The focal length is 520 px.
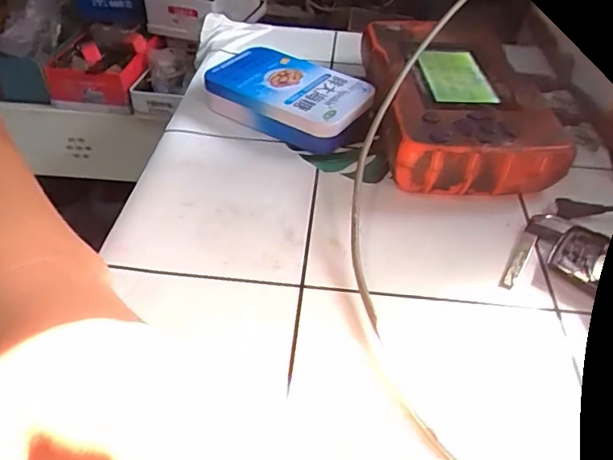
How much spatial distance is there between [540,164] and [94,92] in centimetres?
50.2

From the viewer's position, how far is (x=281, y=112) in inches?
12.33

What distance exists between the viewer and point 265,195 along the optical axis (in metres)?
0.291

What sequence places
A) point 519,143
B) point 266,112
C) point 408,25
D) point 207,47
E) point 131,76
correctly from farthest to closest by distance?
point 131,76 > point 207,47 > point 408,25 > point 266,112 > point 519,143

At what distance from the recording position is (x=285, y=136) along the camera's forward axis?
1.071 feet

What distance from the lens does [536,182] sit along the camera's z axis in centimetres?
28.6

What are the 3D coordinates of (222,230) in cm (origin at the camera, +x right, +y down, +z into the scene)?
(-4.4, 0.0, 26.9)

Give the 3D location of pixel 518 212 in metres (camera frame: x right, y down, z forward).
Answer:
(0.117, -0.010, 0.285)

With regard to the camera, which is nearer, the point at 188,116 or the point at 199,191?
the point at 199,191

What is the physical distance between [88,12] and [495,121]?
0.595m

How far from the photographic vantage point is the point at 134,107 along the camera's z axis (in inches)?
23.27

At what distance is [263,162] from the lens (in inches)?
12.46

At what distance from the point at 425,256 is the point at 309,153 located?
107mm

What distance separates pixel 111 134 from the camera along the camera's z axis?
63.0 centimetres

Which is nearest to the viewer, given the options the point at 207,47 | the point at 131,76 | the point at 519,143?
the point at 519,143

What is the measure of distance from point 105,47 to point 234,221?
0.476m

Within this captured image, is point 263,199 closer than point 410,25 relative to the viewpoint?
Yes

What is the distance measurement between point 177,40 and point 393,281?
1.727 ft

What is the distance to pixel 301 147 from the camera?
32.4 cm

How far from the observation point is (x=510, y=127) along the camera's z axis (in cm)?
28.3

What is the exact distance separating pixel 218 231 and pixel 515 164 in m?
0.161

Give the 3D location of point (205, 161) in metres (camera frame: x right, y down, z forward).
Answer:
(-0.062, -0.042, 0.316)

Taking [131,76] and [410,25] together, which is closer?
[410,25]
